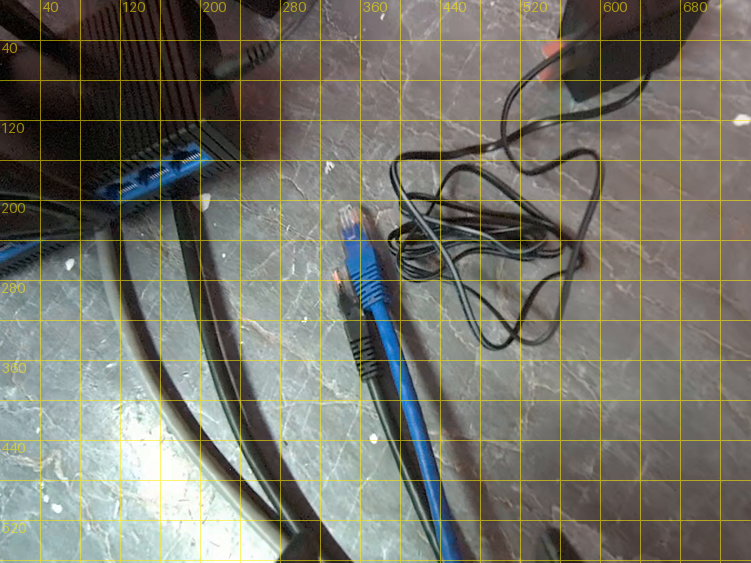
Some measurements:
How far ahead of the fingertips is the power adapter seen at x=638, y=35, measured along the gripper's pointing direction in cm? The forward distance from the fingertips along the gripper's pointing direction to the power adapter seen at x=638, y=35 is 14.0 cm.
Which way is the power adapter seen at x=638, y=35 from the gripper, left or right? To grasp the power adapter seen at x=638, y=35, the jaws have to slide right.
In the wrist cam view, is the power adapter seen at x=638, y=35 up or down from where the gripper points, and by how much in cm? In the end effector frame, the vertical misalignment between the approach axis and the power adapter seen at x=638, y=35 is 9.6 cm up.
